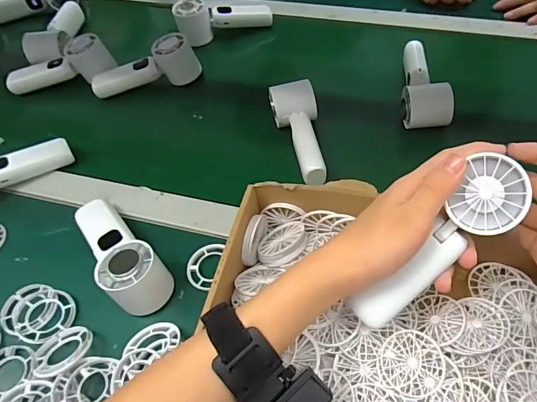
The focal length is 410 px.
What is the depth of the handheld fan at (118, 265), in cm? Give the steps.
Endpoints: (74, 213), (163, 306)
Actual size ≈ 13.2 cm
Size in pixels = √((163 - 74)² + (306 - 213)²) = 129 px
Distance from the camera = focal length × actual size / size in pixels = 410 × 13.2 / 129 = 42.0 cm
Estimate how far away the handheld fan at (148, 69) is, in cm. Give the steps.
Endpoints: (97, 97), (190, 45)
Actual size ≈ 15.9 cm
Size in pixels = √((190 - 97)² + (97 - 45)²) = 107 px
Distance from the camera = focal length × actual size / size in pixels = 410 × 15.9 / 107 = 60.9 cm
